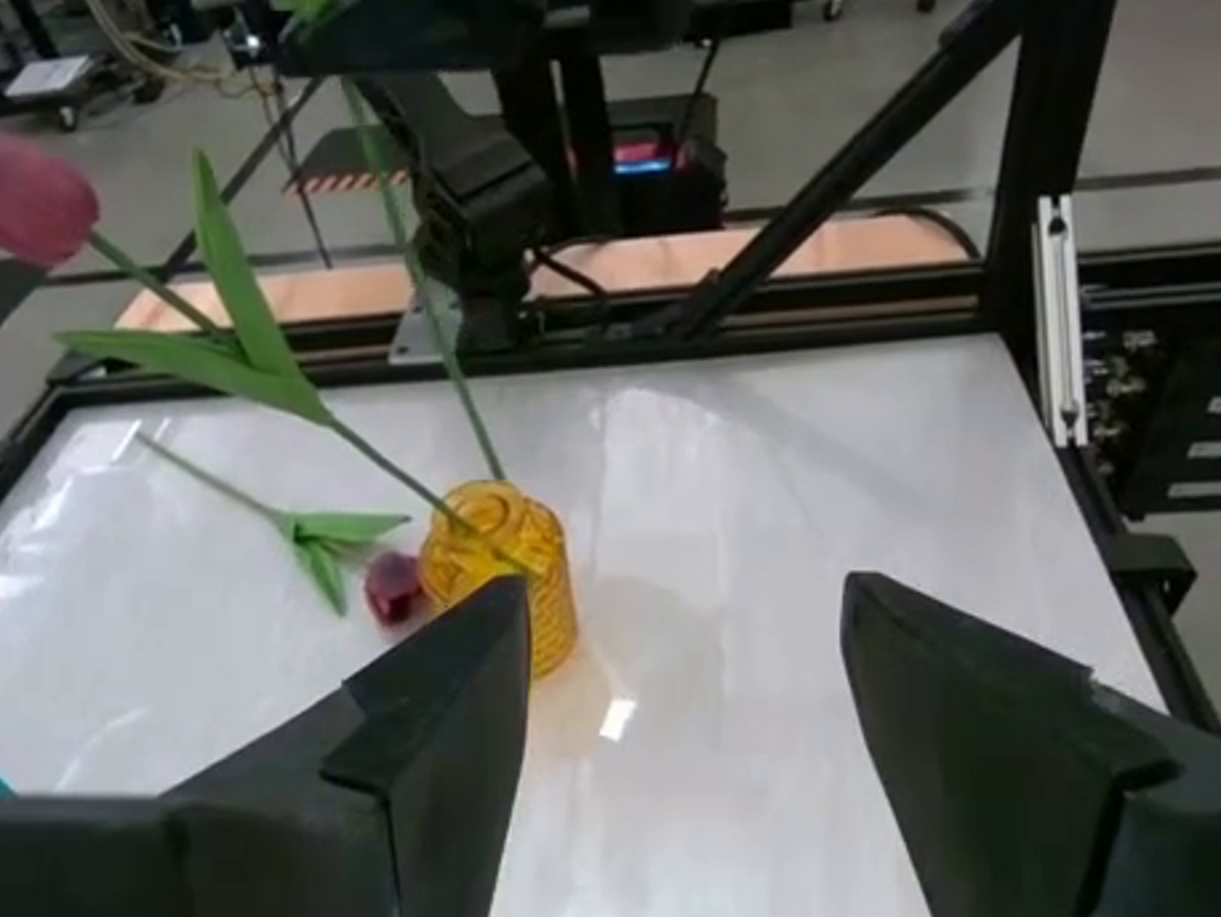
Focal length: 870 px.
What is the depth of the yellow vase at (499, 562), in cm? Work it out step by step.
Real span ~ 9.1 cm
Opposite edges: (432, 516), (575, 615)
Apparent span = sqrt((575 - 432)**2 + (615 - 516)**2) = 174 px
Distance = focal length * real span / apparent span = 870 * 9.1 / 174 = 45.5 cm
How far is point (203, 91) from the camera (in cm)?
406.0
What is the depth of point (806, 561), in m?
0.489
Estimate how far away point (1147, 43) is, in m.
2.945
